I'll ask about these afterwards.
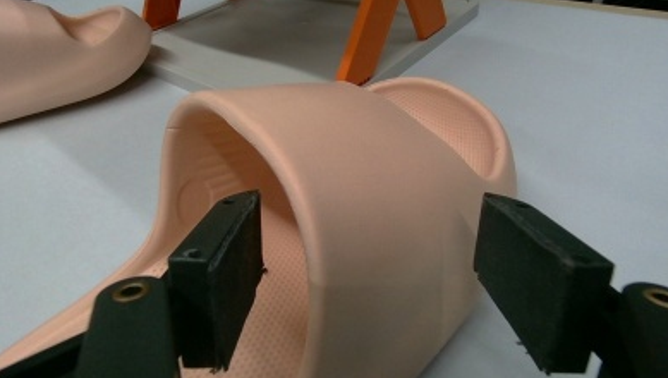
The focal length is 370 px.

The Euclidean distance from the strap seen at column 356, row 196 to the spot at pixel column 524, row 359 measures 3.5 inches.
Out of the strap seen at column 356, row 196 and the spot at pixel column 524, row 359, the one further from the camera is the spot at pixel column 524, row 359.
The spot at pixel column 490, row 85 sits 10.2 inches from the camera.
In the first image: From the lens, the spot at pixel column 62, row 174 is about 8.7 inches away.
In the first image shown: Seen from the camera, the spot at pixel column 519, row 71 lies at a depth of 10.7 inches.
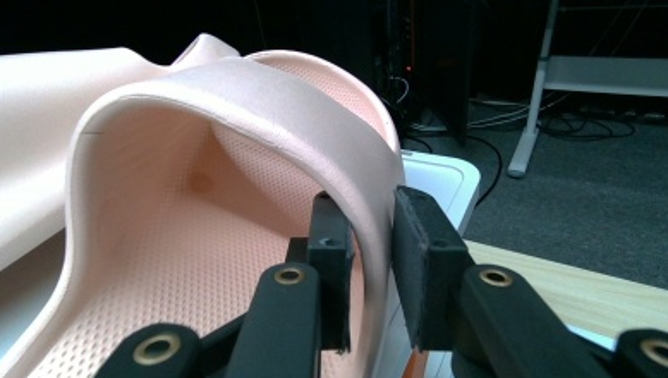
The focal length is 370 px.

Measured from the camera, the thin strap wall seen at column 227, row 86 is 3.6 inches away.
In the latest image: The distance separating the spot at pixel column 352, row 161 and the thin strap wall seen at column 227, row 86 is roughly 1.4 inches.
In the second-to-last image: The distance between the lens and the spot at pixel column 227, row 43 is 12.8 inches.
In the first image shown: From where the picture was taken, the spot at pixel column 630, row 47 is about 11.3 inches away.
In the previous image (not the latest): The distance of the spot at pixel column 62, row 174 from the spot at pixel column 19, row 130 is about 3.2 inches.
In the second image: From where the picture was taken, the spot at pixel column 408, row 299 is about 3.3 inches away.
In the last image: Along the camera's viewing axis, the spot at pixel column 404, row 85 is 73.3 inches out.
